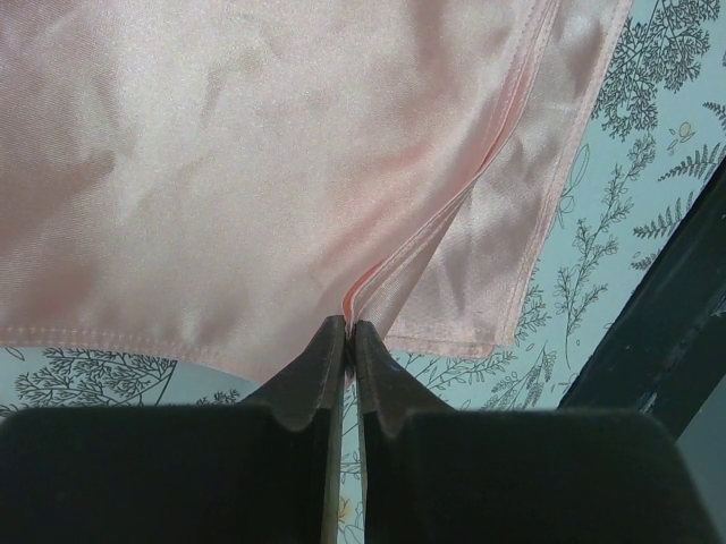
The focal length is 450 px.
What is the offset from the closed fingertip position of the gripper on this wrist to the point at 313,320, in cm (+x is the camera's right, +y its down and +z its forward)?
(-1.5, 0.0, 3.4)

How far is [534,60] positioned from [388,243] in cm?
9.8

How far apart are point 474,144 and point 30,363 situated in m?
0.192

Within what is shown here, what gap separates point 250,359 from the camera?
7.14 inches

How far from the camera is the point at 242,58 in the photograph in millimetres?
151

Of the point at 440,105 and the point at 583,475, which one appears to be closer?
the point at 583,475

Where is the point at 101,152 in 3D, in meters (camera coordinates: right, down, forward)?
(-0.083, -0.041, 0.146)

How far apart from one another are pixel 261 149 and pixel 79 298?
0.084m

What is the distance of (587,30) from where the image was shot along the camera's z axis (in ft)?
0.611

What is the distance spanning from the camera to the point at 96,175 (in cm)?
14.7

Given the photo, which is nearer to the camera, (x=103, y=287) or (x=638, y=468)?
(x=638, y=468)

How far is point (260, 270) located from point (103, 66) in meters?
0.084

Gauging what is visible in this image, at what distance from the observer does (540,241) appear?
21.5cm

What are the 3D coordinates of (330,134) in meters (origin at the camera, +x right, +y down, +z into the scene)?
(-0.009, -0.053, 0.166)

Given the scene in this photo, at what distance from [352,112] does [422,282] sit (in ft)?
0.253

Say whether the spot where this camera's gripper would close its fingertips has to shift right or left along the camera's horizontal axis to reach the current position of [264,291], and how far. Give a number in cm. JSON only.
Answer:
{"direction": "left", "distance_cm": 3.3}

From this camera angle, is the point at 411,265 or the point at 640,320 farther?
the point at 640,320

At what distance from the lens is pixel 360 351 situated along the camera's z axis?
0.379 ft

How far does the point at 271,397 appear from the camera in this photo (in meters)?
0.082

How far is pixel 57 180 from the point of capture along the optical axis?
0.474 ft

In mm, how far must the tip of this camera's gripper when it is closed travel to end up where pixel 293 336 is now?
41

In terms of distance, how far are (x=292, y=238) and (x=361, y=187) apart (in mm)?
34

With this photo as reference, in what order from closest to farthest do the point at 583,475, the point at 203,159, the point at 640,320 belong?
the point at 583,475 → the point at 203,159 → the point at 640,320

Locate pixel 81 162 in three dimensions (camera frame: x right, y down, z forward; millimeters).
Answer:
(-90, -37, 145)

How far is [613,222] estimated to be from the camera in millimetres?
231

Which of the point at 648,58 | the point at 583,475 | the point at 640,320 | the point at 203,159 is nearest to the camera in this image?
the point at 583,475

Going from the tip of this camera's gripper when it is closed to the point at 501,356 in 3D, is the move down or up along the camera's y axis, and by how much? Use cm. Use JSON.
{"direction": "down", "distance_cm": 2.4}
